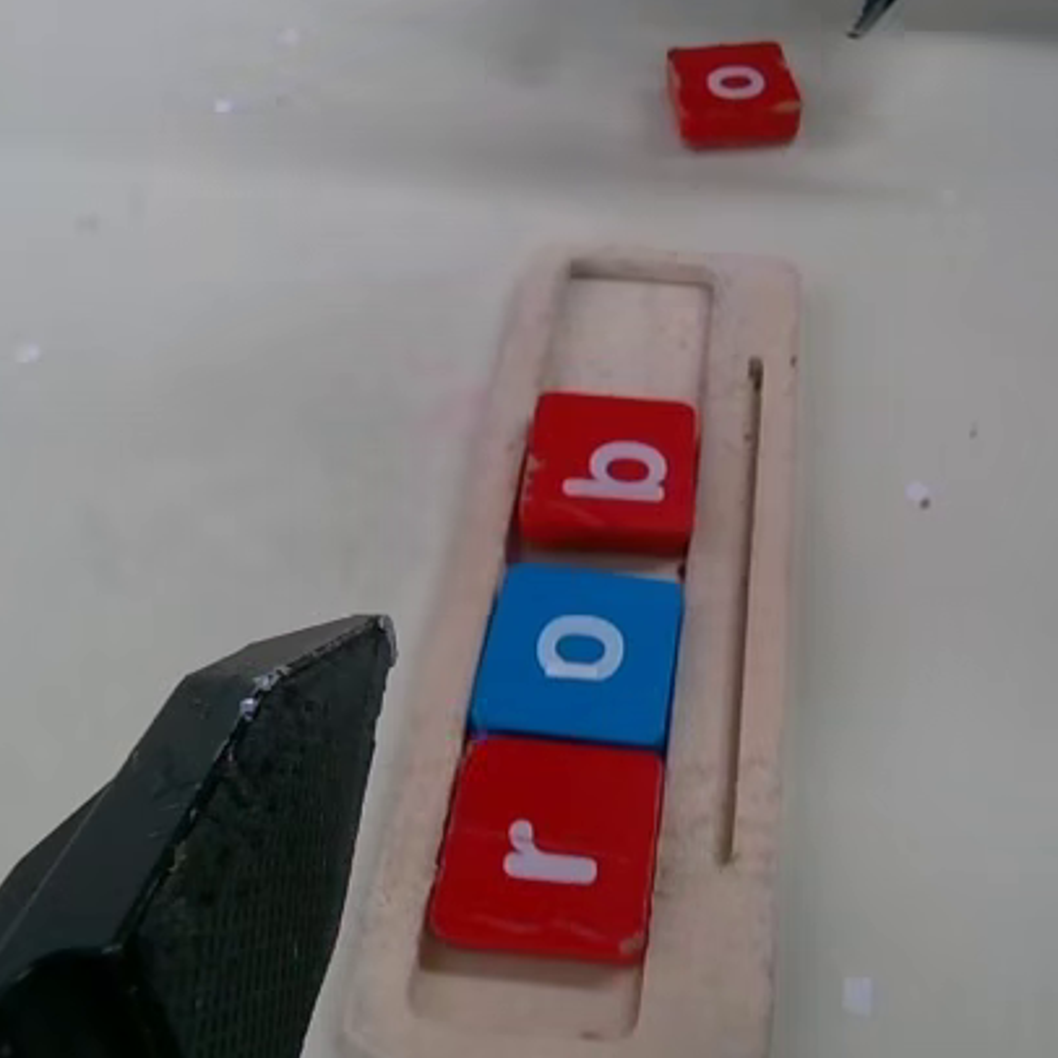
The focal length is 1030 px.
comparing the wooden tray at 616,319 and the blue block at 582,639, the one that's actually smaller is the blue block.
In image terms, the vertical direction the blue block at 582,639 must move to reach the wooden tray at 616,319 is up.
